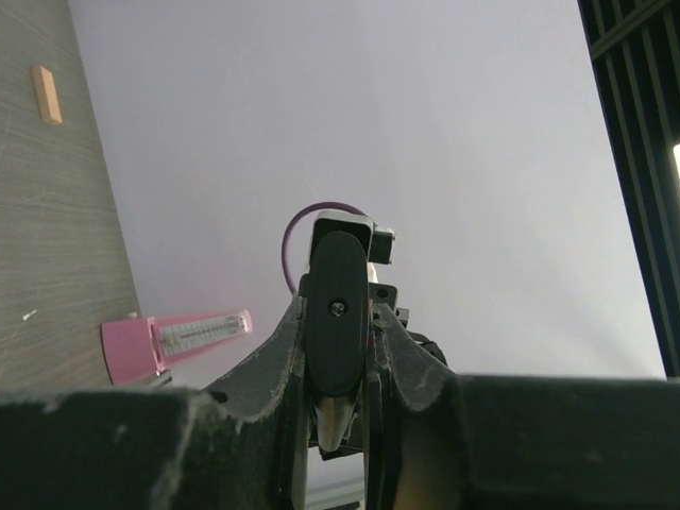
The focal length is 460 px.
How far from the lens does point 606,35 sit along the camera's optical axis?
88.06 inches

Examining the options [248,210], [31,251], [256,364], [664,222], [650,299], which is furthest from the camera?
[650,299]

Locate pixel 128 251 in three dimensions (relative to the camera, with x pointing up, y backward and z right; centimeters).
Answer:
(0.7, -83.8, -38.3)

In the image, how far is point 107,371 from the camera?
0.657 m

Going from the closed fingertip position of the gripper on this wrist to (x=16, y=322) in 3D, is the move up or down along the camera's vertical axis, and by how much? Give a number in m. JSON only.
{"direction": "down", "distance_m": 0.054}

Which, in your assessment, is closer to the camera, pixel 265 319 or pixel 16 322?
pixel 16 322

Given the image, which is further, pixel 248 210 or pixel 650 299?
pixel 650 299

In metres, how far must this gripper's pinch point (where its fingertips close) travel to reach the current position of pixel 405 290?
0.718

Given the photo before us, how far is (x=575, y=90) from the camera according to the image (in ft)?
2.826

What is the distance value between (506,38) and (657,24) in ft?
5.777

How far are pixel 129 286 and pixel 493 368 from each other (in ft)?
2.202

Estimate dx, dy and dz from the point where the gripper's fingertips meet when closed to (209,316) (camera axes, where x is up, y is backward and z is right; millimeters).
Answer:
(-73, -545, -196)

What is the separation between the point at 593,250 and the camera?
86.3 cm

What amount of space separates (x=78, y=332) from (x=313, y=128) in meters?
0.509

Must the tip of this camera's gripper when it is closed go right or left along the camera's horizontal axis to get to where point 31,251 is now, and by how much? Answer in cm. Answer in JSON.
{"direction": "left", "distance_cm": 36.9}

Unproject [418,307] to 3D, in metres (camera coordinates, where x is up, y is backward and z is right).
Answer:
(-0.099, -0.856, 0.146)

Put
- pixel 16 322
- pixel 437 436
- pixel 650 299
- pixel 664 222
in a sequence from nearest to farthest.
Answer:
1. pixel 437 436
2. pixel 16 322
3. pixel 664 222
4. pixel 650 299

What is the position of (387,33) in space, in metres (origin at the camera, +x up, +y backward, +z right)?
(0.414, -0.853, 0.089)

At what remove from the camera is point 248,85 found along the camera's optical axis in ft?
2.779

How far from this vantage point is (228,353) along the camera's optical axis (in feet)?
2.791

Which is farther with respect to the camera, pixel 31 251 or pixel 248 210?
pixel 248 210

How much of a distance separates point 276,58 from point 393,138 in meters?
0.261

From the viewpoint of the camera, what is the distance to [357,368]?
3.99 inches

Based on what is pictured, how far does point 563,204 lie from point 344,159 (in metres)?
0.425

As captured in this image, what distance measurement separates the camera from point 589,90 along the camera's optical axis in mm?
862

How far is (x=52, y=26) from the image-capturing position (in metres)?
0.731

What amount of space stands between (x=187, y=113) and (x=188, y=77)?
6.7cm
